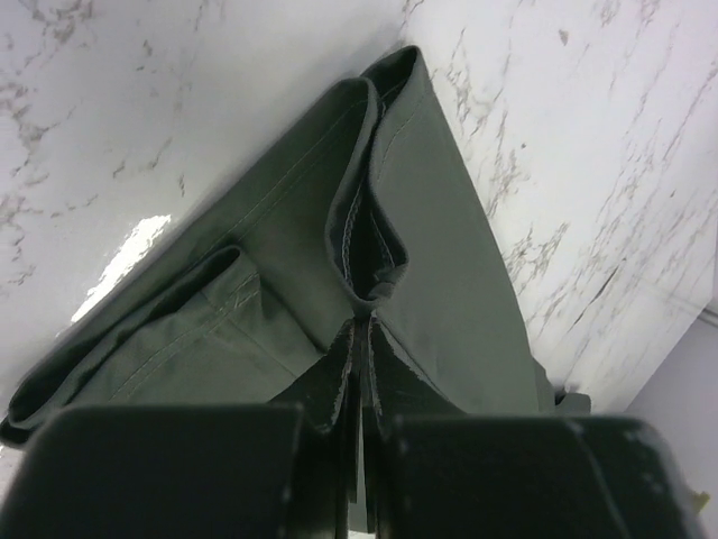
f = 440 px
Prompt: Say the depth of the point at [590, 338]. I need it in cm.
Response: Roughly 51.9 centimeters from the viewpoint.

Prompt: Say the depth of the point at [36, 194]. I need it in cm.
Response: Roughly 13.7 centimeters from the viewpoint.

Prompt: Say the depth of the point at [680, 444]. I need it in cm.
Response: Roughly 83.3 centimeters from the viewpoint.

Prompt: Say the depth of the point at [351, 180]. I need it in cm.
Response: Roughly 18.3 centimeters from the viewpoint.

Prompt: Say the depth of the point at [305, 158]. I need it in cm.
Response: Roughly 18.8 centimeters from the viewpoint.

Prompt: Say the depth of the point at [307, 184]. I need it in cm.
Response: Roughly 19.5 centimeters from the viewpoint.

